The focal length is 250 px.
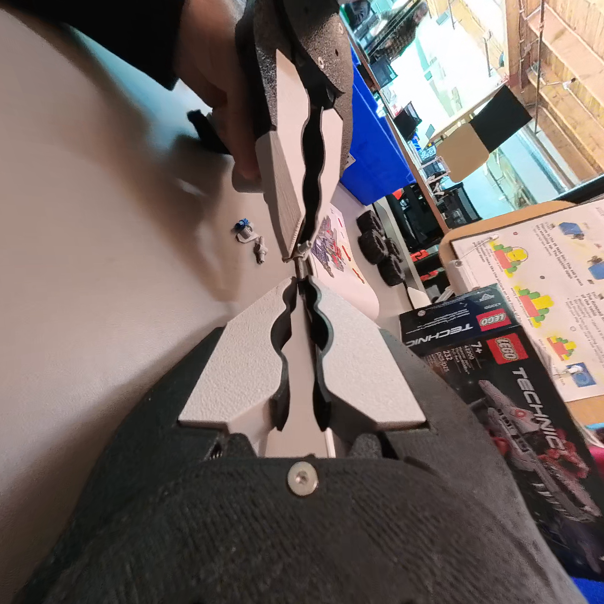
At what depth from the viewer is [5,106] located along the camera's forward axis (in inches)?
4.63

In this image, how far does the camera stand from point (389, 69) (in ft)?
10.965

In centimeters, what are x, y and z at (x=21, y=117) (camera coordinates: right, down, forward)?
(-13.4, -8.8, 12.1)

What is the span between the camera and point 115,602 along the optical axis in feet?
0.120

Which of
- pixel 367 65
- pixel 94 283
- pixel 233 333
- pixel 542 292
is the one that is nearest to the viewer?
pixel 233 333

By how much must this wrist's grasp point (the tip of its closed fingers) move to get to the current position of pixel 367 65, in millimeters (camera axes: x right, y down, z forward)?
(700, -2523, 2563)

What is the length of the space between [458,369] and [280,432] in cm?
26.3

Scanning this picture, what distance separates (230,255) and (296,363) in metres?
0.096

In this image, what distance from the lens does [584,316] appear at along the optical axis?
0.379 meters

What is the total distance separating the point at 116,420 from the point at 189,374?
0.187ft

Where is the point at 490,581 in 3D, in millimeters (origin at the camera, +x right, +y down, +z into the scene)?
(29, 42, 38)

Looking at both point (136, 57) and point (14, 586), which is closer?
point (14, 586)

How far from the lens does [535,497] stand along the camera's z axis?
0.280 metres

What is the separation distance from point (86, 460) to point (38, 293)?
0.068 m

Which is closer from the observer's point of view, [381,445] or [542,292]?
[381,445]

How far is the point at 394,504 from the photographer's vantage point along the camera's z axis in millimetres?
46

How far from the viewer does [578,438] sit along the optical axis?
10.13 inches

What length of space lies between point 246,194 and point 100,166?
0.114 m

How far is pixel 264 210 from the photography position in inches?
9.66

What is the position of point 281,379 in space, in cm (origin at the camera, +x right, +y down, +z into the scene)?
(-0.6, 2.3, 7.4)

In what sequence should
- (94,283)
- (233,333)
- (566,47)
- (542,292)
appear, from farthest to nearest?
1. (566,47)
2. (542,292)
3. (94,283)
4. (233,333)

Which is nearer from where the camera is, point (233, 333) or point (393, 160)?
point (233, 333)

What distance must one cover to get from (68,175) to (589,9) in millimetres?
7068

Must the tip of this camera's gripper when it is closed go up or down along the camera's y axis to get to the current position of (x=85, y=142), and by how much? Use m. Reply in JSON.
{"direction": "up", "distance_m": 0.074}

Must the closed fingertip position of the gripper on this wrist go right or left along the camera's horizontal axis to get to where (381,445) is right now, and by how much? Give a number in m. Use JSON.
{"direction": "right", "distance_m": 0.019}

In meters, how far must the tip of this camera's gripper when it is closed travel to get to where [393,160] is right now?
0.394

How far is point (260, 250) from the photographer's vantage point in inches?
8.16
